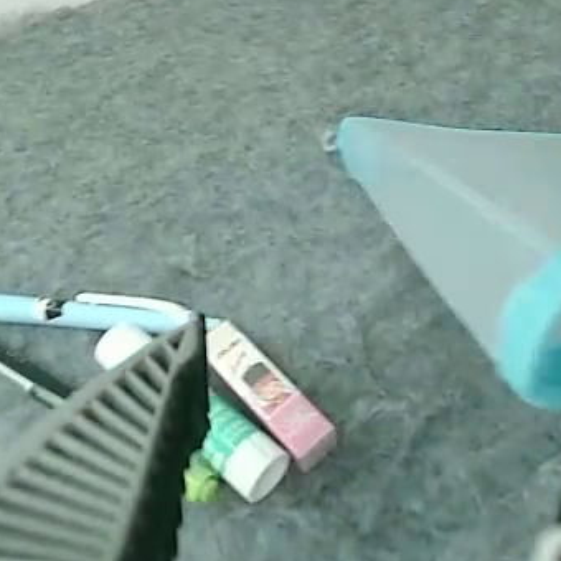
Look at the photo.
[request] So how far away from us is the pink eraser at pixel (301, 426) in this picture?
[reply] Roughly 241 mm
[request] How long would the pink eraser at pixel (301, 426) be if I held it up to a ruler?
[reply] Roughly 56 mm
[request] How wide does the pink eraser at pixel (301, 426) measure?
[reply] Roughly 15 mm
